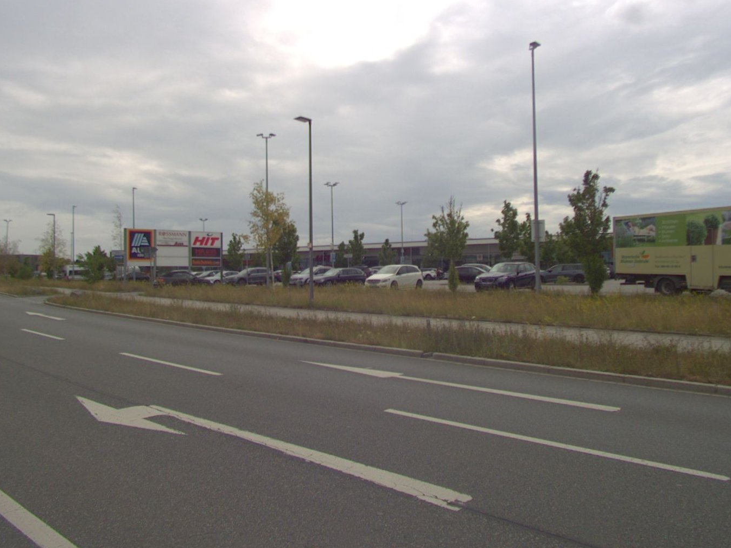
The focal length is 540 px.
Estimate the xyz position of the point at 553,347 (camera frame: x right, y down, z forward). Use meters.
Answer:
(3.09, 1.18, 9.24)

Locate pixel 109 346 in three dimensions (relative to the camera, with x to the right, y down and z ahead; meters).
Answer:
(-5.10, 1.41, 10.52)

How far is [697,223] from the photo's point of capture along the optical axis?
21883 mm

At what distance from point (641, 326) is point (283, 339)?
8.64 meters

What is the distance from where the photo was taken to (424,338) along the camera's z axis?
10605 mm

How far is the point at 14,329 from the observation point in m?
13.7

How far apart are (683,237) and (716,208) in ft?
5.66

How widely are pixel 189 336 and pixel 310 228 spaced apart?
329 inches

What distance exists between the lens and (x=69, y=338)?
39.1 ft

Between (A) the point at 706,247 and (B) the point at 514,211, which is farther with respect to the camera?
(B) the point at 514,211

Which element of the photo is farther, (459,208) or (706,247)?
(459,208)

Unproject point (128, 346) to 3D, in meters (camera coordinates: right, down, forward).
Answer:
(-4.89, 1.45, 10.89)

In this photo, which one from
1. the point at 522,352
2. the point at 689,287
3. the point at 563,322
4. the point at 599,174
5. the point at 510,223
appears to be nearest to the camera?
the point at 522,352

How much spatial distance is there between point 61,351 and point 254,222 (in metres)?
15.4

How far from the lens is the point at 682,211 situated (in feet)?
73.6

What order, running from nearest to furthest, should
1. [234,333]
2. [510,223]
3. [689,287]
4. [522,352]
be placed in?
[522,352], [234,333], [689,287], [510,223]

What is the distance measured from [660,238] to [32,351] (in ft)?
75.8

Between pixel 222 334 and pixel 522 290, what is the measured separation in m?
14.1

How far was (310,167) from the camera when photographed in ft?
67.5

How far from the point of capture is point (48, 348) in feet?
33.3

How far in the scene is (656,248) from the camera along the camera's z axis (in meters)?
23.5

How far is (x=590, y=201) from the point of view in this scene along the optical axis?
846 inches

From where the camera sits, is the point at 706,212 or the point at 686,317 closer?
the point at 686,317
